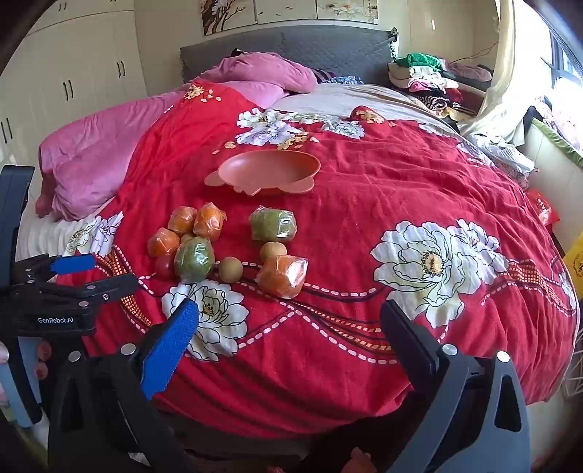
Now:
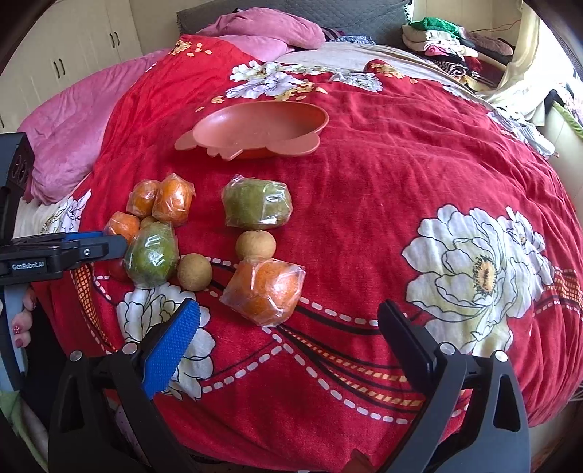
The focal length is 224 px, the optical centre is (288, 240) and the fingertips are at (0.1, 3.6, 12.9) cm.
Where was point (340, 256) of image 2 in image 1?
[329, 257]
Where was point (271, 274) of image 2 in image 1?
[287, 263]
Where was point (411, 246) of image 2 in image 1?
[376, 248]
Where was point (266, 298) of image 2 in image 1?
[285, 275]
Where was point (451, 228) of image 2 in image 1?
[406, 235]
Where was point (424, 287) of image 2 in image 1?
[385, 272]
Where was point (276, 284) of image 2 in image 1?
[291, 268]
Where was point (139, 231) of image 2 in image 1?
[183, 243]
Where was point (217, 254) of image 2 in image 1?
[245, 258]
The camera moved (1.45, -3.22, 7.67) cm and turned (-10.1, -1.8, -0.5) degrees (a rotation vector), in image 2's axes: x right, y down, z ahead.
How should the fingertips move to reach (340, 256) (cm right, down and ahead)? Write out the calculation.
Match in image 1: (329, 257)
Lens distortion: small
Corrected for the turn = (329, 257) rotated by (10.1, 1.8, 0.5) degrees = (336, 218)
Disparity in y = 218 - 256 = -38 px
Pixels from centre = 218 - 240 = -22 px
Depth = (focal length * move down - pixels from centre * move ahead) / disparity = (224 * (-3.22) - (-22) * 7.67) / (-38) = (-721.28 - (-168.74)) / (-38) = -552.54 / (-38) = 14.5 cm
Right of the camera = (x - centre x) * depth / focal length = (340 - 288) * 14.5 / 224 = 3.4 cm
Down from the camera = (y - centre y) * depth / focal length = (256 - 240) * 14.5 / 224 = 1.0 cm
From the fingertips = (right, down, depth) - fingertips = (3.4, 1.0, 14.5) - (0.1, 3.6, 12.9) = (3.3, -2.6, 1.6) cm
Would closing now pinch that exact spot? no
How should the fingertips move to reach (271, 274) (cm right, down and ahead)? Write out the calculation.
Match in image 1: (287, 263)
Lens distortion: small
Corrected for the turn = (287, 263) rotated by (10.1, 1.8, 0.5) degrees = (294, 223)
Disparity in y = 223 - 274 = -51 px
Pixels from centre = 223 - 240 = -17 px
Depth = (focal length * move down - pixels from centre * move ahead) / disparity = (224 * (-3.22) - (-17) * 7.67) / (-51) = (-721.28 - (-130.39)) / (-51) = -590.89 / (-51) = 11.6 cm
Right of the camera = (x - centre x) * depth / focal length = (271 - 288) * 11.6 / 224 = -0.9 cm
Down from the camera = (y - centre y) * depth / focal length = (274 - 240) * 11.6 / 224 = 1.8 cm
From the fingertips = (right, down, depth) - fingertips = (-0.9, 1.8, 11.6) - (0.1, 3.6, 12.9) = (-1.0, -1.8, -1.3) cm
Would closing now pinch that exact spot? no
